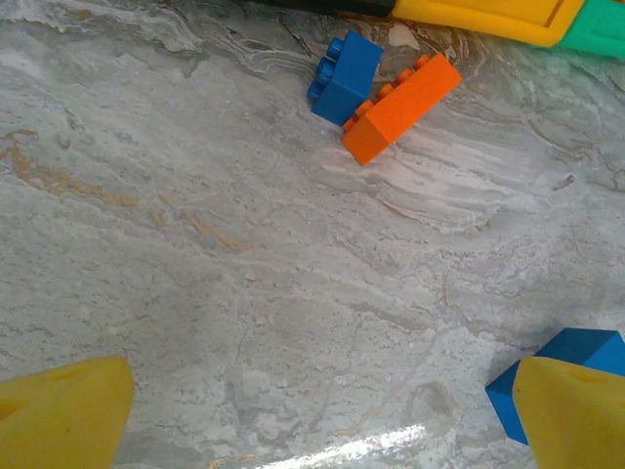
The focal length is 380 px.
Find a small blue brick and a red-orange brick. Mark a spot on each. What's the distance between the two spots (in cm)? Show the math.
Small blue brick: pixel (344, 75), depth ~ 18.0 cm
Red-orange brick: pixel (403, 106), depth ~ 18.8 cm
Offset in the image plane ~ 3.2 cm
Depth offset = 18.8 - 18.0 = 0.8 cm
Total distance = sqrt(offset in the image plane**2 + depth offset**2) = sqrt(3.2**2 + 0.8**2) = 3.3 cm
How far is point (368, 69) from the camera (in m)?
0.185
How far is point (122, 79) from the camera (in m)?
0.176
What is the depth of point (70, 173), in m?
0.162
